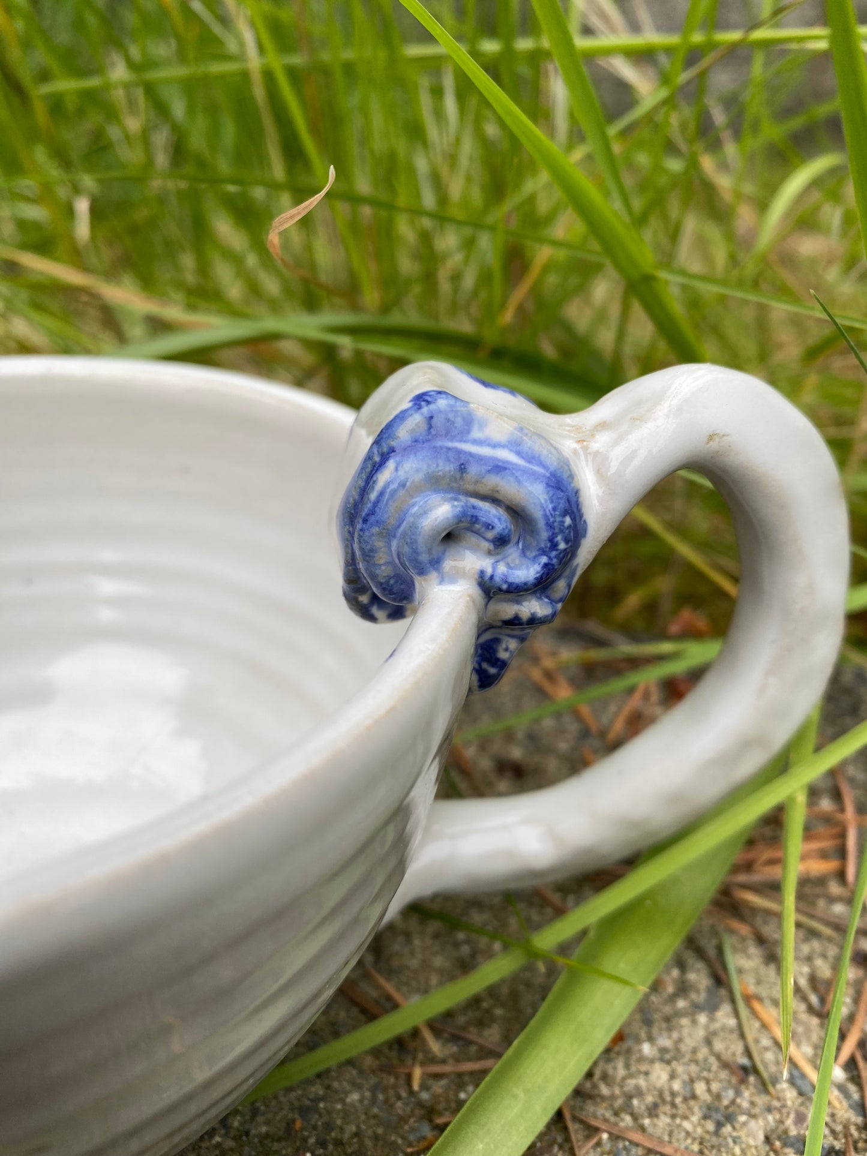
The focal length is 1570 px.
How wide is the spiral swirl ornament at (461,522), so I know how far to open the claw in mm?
30 millimeters
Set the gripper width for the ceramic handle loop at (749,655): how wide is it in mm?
65 millimeters
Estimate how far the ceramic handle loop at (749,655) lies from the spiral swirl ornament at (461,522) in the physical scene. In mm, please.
51 millimeters
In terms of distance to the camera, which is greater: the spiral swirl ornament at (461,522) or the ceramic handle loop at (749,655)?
the ceramic handle loop
